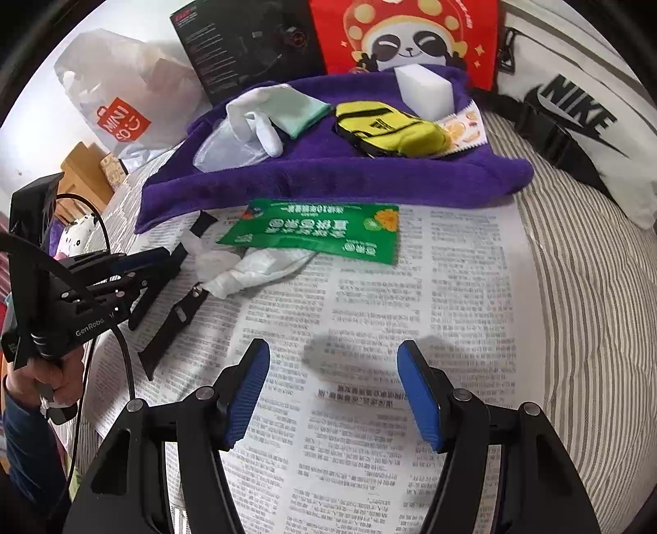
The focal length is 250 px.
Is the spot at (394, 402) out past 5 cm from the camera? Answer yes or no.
yes
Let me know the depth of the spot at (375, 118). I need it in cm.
19.8 cm
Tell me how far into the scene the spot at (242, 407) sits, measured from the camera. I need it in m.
0.076 m
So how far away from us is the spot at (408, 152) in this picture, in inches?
6.4 in
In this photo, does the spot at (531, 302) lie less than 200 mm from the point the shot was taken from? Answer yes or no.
yes
